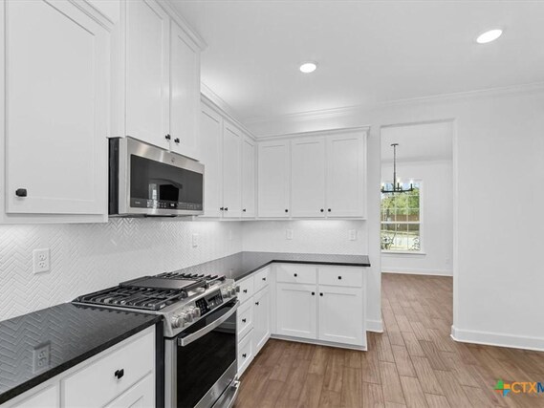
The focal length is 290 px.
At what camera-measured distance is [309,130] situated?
3.88 metres

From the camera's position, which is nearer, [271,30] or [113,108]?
[113,108]

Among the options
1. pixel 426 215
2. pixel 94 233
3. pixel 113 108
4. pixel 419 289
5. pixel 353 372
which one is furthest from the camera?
pixel 426 215

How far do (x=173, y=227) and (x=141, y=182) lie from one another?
99cm

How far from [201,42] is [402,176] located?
624cm

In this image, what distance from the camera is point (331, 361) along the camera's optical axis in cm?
282

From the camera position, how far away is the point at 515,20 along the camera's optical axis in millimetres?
2067

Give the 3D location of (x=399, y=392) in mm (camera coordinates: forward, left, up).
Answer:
(2341, -1020, -1511)

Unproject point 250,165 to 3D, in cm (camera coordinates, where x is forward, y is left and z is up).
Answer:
(354, 26, 47)

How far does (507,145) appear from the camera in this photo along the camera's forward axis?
10.5ft

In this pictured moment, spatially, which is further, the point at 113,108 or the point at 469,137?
the point at 469,137

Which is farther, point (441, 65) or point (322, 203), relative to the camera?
point (322, 203)

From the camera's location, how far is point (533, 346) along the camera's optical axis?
3075mm

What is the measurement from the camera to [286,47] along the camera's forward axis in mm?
2349

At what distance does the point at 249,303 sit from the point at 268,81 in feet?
7.14

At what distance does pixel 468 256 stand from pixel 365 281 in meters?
1.28

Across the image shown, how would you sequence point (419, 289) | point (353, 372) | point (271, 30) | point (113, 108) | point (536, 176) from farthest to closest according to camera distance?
point (419, 289) → point (536, 176) → point (353, 372) → point (271, 30) → point (113, 108)

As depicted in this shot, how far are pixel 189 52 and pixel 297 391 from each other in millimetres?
2735

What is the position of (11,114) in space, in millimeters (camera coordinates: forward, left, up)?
(1037, 935, 323)

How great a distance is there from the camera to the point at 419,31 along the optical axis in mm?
2169

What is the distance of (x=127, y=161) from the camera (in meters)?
1.45

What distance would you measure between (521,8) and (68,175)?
2879 millimetres

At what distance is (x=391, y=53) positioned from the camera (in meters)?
2.47
